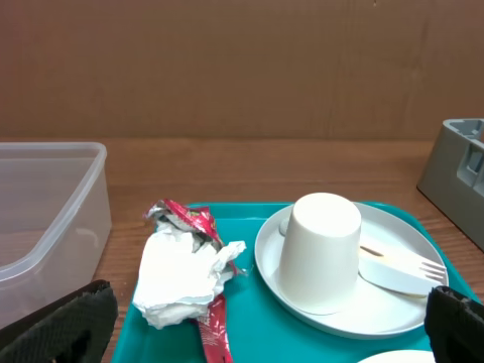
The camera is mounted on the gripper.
The real-world width of the cup at (319, 256) is close to 6.3 centimetres.
Along the camera's viewing axis, the white plate at (382, 314) is 28.2 centimetres out.
At its longest, the cup at (319, 256) measures roughly 10.2 centimetres.
Straight-line distance, the cup at (319, 256) to the white plate at (382, 314): 8.6 centimetres.
